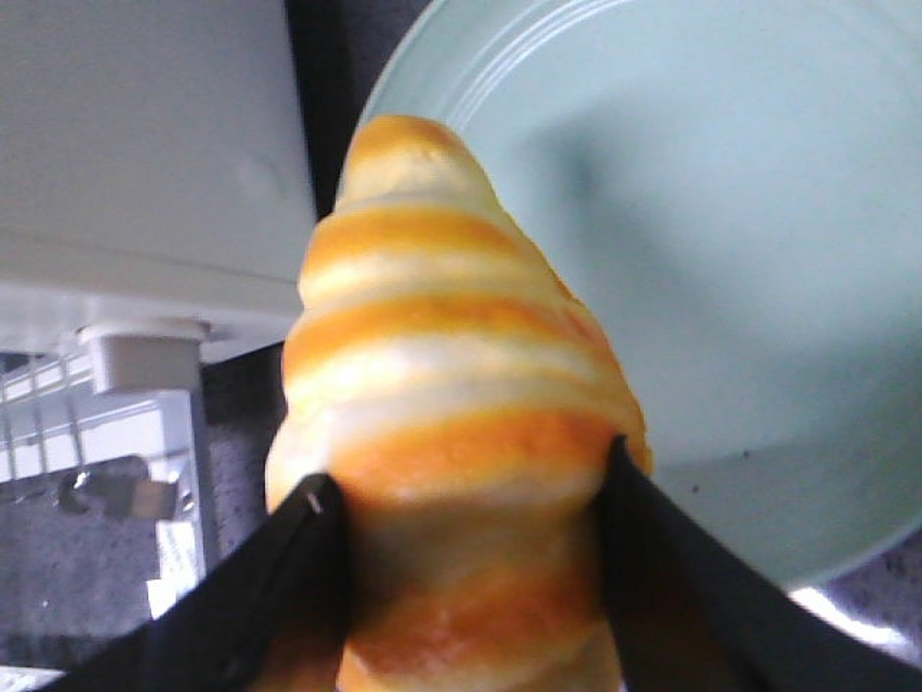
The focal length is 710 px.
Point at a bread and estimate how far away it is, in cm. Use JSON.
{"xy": [455, 388], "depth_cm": 10.1}
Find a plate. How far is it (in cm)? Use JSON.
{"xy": [709, 159], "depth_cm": 20.0}
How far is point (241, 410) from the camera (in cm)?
30.7
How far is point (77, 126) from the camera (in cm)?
17.9
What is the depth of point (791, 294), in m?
0.184
